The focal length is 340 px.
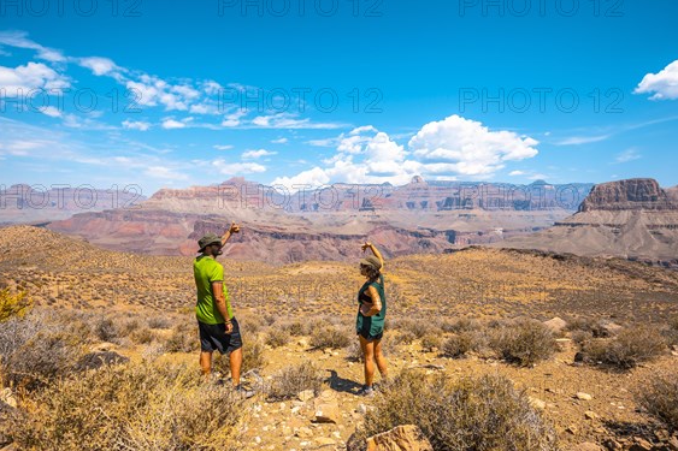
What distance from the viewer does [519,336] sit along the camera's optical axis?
6950 mm

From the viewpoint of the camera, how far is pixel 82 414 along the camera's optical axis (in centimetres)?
232

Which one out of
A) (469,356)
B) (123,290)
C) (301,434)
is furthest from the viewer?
(123,290)

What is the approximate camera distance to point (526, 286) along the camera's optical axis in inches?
1408

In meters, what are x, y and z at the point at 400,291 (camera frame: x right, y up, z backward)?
(5.58, -6.10, -31.34)

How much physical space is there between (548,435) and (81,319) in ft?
41.4

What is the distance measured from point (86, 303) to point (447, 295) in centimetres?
2662

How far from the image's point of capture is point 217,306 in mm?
4533

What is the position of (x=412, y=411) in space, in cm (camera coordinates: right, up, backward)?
(74, -189, -346)

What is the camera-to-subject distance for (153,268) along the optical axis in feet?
123

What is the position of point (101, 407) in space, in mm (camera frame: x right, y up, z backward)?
(-1744, -1342, -2501)

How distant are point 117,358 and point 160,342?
3.89 metres

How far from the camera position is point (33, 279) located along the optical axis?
22.5 meters

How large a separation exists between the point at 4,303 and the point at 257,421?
428 centimetres

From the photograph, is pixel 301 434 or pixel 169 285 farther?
pixel 169 285

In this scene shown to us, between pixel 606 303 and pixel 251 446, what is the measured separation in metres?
32.9

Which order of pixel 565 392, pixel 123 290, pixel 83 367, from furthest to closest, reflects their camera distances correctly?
1. pixel 123 290
2. pixel 565 392
3. pixel 83 367

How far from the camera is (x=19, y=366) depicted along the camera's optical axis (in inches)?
155

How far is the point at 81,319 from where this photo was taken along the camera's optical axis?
10730 millimetres

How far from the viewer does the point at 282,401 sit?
4643 millimetres

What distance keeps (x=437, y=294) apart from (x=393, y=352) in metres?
24.4

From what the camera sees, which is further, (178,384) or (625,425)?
(625,425)

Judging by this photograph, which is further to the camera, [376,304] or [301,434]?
[376,304]
